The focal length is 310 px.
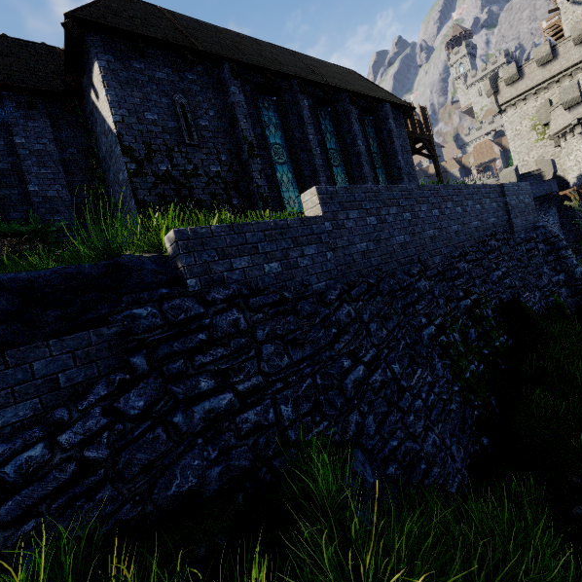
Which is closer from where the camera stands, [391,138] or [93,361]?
[93,361]

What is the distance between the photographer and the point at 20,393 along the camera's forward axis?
334cm

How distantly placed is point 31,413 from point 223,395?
6.70 ft

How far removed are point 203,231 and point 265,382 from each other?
249 centimetres

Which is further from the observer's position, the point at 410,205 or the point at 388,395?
the point at 410,205

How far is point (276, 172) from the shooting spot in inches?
459

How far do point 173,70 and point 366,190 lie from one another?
750 centimetres

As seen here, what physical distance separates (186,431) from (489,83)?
48071 mm

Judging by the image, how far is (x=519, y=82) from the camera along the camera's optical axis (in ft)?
113

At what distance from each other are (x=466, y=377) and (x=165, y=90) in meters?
11.6

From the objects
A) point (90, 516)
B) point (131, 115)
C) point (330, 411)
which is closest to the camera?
point (90, 516)

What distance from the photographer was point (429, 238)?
856cm

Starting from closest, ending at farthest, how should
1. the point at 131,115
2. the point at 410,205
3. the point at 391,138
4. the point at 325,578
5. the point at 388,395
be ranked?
the point at 325,578
the point at 388,395
the point at 410,205
the point at 131,115
the point at 391,138

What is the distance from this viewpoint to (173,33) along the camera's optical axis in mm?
10012

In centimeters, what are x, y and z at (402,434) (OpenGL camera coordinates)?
(211, -270, -580)

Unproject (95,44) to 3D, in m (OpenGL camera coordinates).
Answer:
(-5.29, 6.71, -8.60)

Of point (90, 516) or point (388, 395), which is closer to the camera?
point (90, 516)

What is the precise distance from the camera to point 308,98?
1283 cm

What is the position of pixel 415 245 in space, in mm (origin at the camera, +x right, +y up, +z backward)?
(3264, 1184, -8086)

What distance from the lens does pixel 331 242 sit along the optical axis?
20.7 ft

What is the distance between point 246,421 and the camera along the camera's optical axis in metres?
4.33

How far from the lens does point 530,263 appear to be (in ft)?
39.5

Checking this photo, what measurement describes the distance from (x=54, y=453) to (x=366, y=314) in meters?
5.17
